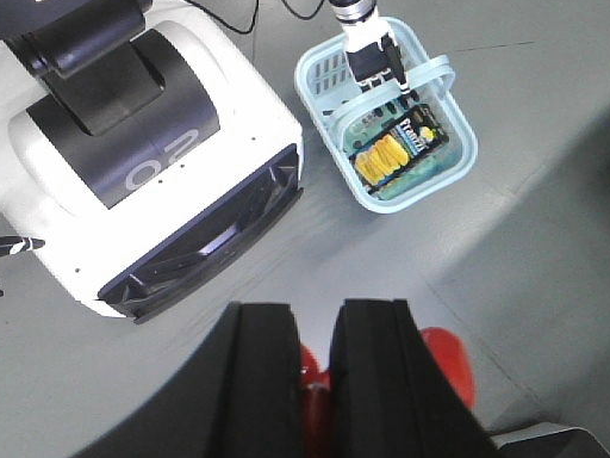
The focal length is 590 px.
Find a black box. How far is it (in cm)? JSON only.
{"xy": [396, 152], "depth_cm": 102.8}
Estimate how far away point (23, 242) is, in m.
0.783
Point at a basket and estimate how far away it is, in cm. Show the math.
Pixel: (455, 146)
Endpoints: (325, 145), (454, 78)
Span in the image = √((454 - 325)² + (145 - 78)²) = 145 px
Real span ≈ 24.2 cm
Depth = focal length · real span / span in the image = 590 · 24.2 / 145 = 98.5 cm
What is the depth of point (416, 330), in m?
0.102
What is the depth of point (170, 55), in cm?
81.2
